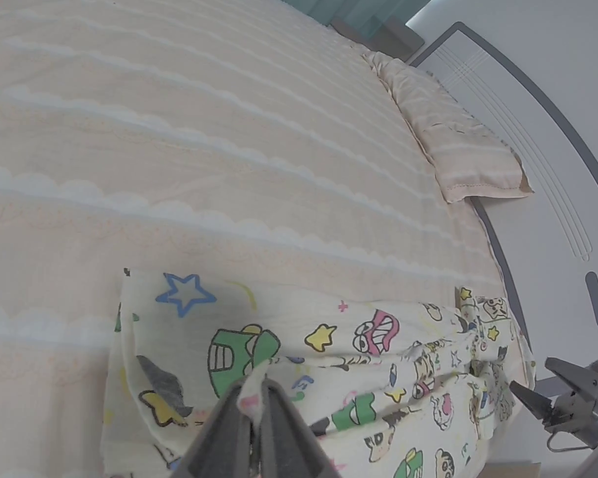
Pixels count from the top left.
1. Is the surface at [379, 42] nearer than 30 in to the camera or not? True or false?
False.
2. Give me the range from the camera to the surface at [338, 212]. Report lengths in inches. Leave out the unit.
10.1
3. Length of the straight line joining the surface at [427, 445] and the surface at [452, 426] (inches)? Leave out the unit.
2.3
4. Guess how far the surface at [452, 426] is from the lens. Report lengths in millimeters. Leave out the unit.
219
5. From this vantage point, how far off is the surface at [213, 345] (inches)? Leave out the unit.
4.4
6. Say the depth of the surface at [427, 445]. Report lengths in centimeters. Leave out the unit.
18.7
